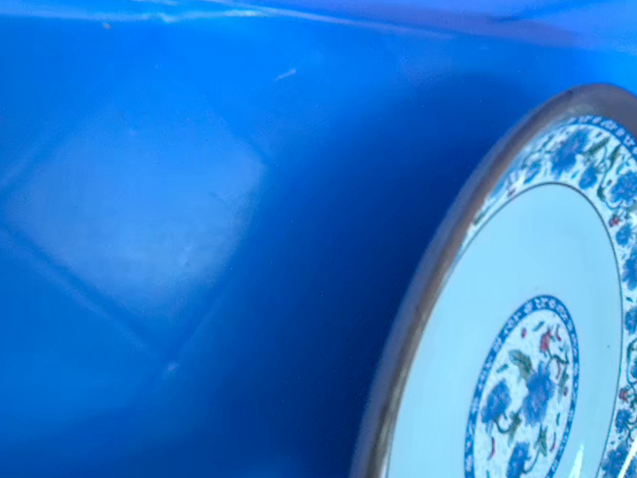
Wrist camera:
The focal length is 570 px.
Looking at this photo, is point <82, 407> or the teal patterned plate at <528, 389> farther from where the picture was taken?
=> I think the teal patterned plate at <528, 389>.
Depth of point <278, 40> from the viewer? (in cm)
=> Somewhere near 9.5 cm.
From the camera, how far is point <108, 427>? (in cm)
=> That's 9.3 cm.
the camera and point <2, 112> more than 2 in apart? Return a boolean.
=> true
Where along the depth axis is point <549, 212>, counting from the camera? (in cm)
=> I'd estimate 13.4 cm.
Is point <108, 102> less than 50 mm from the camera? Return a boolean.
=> false
